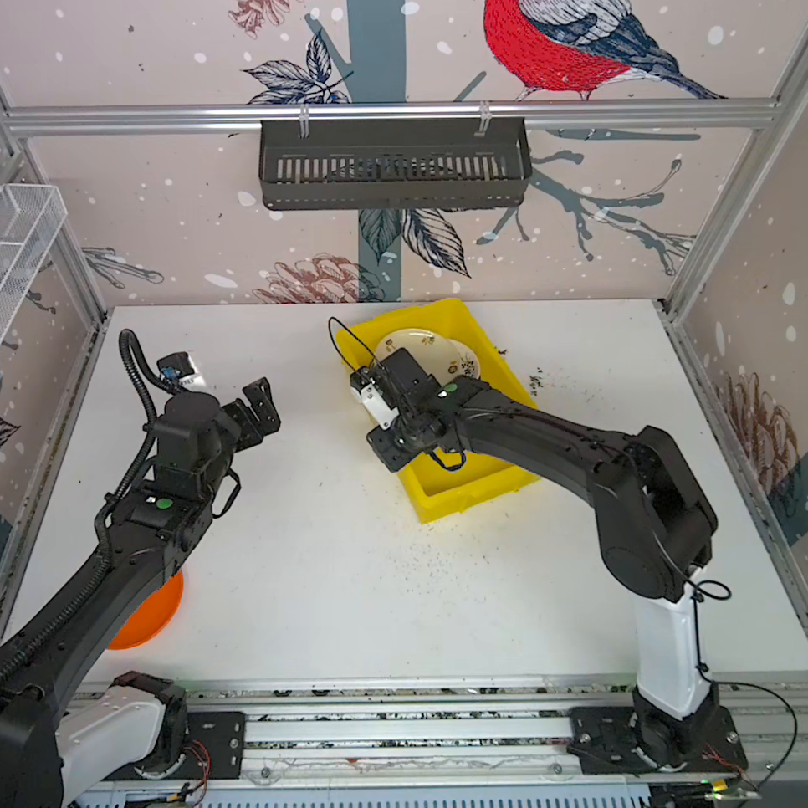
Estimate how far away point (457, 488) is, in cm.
87.4
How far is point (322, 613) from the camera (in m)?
0.857
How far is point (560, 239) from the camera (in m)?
1.181
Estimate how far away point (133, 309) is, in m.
1.268
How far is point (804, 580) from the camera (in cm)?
92.8
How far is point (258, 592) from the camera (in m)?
0.872
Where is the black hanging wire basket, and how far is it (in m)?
(309, 165), 0.969 m
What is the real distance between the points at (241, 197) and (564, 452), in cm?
77.5
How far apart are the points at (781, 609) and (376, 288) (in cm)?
85.5
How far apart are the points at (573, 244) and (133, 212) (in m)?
0.844
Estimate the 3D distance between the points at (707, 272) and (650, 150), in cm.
30.6
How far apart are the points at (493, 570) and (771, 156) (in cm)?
81.3
